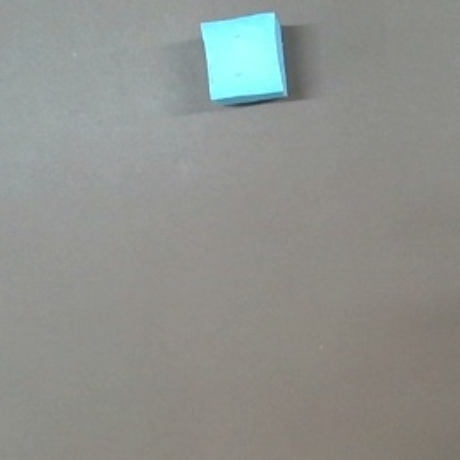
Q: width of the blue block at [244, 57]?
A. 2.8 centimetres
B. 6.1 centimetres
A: B.
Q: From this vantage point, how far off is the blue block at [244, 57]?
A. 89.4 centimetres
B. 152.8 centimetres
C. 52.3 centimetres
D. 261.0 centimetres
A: C.
